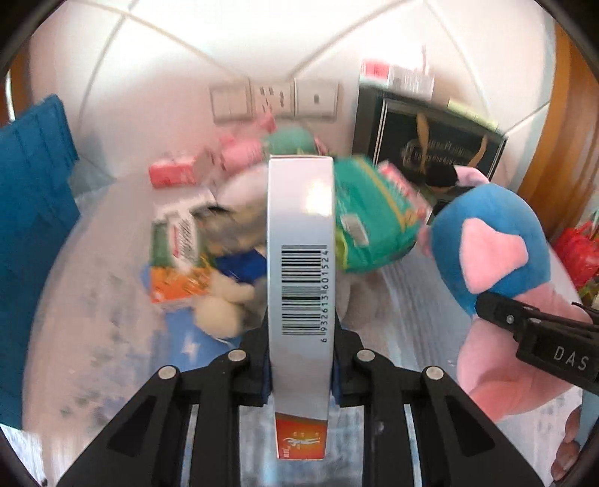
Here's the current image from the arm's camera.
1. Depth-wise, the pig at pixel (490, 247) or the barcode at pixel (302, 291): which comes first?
barcode
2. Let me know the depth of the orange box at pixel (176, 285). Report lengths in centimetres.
22.4
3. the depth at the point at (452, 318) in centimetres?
22.5
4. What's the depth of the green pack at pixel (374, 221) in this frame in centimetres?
21.1
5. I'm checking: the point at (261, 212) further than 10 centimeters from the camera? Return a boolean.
true
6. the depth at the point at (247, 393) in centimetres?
6.3
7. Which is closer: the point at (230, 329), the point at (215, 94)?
point at (230, 329)
